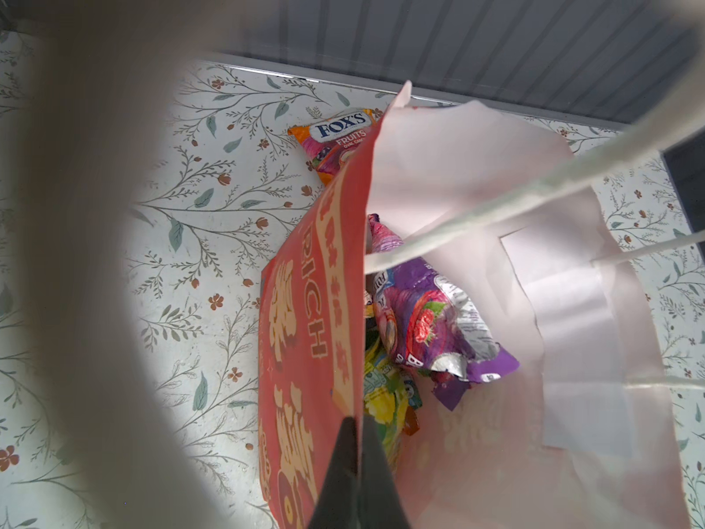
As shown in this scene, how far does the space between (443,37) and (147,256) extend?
506 mm

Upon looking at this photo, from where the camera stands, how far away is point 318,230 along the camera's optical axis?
0.12 m

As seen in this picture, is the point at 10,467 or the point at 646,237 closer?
the point at 10,467

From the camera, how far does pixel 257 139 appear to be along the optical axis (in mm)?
414

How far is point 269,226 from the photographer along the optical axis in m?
0.38

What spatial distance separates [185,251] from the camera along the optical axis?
349 mm

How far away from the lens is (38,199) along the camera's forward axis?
0.33 m

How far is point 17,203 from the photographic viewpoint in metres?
0.33

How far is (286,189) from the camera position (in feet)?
1.32

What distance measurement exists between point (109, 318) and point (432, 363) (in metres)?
0.33

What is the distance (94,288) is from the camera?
0.32m

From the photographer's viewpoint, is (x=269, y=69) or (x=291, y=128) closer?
(x=291, y=128)

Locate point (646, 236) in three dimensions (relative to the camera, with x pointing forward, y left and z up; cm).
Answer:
(52.1, -52.3, 4.8)

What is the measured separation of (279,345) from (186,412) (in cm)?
20.8

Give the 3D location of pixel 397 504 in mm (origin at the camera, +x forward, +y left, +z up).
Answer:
(62, -10, -47)

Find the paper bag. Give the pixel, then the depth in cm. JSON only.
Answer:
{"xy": [309, 321], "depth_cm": 12.3}

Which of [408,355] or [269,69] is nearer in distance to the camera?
[408,355]

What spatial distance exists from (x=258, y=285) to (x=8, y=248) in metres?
0.25
